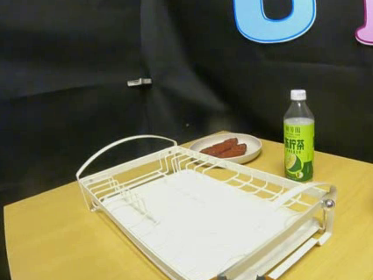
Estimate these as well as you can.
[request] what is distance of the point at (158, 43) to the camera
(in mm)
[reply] 1122 millimetres
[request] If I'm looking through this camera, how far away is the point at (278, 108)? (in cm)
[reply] 83.7 centimetres
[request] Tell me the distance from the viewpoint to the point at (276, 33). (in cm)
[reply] 75.8 centimetres
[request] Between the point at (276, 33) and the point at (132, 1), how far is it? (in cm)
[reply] 65.6 centimetres
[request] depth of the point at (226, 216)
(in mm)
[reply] 451 millimetres
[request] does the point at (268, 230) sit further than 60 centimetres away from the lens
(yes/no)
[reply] no
